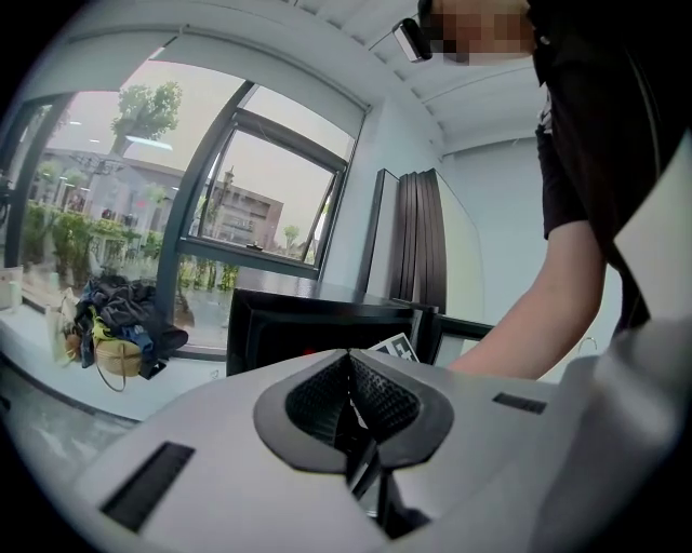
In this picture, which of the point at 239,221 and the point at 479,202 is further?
the point at 479,202

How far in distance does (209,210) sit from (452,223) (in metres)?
1.328

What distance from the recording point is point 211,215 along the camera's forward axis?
0.735m

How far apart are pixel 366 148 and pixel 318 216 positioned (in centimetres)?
59.8

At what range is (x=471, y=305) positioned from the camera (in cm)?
85.7

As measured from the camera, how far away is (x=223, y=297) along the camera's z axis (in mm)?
821

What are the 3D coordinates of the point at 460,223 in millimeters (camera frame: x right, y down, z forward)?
(694, -313, 850)

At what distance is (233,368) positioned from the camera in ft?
0.492

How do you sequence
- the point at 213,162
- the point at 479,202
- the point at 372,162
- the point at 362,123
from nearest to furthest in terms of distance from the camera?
the point at 213,162
the point at 372,162
the point at 362,123
the point at 479,202

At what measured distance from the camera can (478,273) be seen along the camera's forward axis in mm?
1027

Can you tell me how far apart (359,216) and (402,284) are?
1.482 feet

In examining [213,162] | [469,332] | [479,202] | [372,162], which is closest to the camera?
[469,332]

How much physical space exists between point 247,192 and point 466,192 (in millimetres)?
1881

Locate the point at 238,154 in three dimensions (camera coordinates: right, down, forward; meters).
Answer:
(-0.642, -0.721, 0.749)

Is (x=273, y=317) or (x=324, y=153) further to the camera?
(x=324, y=153)

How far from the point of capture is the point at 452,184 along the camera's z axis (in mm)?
1418

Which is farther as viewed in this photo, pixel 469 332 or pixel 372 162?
pixel 372 162

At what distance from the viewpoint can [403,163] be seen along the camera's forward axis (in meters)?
1.063

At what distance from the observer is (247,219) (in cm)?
86.0

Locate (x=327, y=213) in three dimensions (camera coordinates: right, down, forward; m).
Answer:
(-0.128, -0.430, 1.100)

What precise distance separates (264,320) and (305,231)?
100.1cm

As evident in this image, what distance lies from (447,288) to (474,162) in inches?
65.08

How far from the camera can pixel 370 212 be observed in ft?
3.036
